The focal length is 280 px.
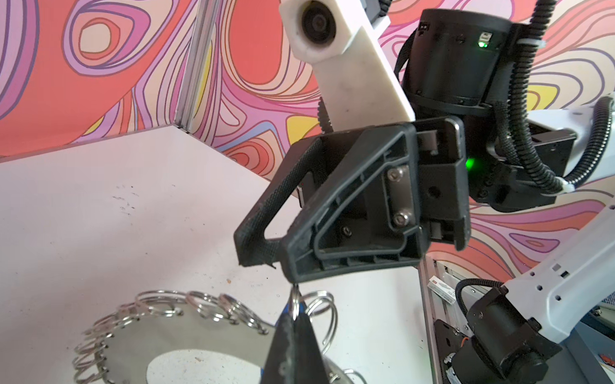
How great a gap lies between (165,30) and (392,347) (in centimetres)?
74.3

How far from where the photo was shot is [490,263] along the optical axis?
699 millimetres

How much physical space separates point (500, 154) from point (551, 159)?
0.165 ft

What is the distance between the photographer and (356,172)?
0.400 feet

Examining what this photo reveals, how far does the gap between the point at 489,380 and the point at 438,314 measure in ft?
0.538

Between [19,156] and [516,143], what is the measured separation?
0.665m

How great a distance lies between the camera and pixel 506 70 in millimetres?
191

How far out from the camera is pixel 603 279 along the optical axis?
1.108 ft

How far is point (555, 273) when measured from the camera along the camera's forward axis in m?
0.360

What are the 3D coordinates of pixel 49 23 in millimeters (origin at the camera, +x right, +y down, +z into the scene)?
(-407, -247, 401)

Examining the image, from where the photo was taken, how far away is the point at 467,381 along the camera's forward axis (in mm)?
415

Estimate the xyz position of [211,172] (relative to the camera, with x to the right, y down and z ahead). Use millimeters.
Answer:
(-218, -42, 620)

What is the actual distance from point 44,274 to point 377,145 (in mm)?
390

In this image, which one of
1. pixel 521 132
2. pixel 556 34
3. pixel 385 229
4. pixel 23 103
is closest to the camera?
pixel 385 229

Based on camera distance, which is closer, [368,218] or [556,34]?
[368,218]

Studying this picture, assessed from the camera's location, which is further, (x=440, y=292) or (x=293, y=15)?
(x=440, y=292)

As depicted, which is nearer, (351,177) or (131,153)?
(351,177)

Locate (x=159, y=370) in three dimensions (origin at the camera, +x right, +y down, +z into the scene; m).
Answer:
(-0.150, 0.167, 0.285)

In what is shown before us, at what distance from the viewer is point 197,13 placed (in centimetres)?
66.3

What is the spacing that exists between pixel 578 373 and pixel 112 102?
1.071 metres

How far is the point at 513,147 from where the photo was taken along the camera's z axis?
20.8cm

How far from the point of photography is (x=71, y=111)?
494 millimetres

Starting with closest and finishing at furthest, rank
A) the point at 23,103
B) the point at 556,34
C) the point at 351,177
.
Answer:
the point at 351,177
the point at 23,103
the point at 556,34
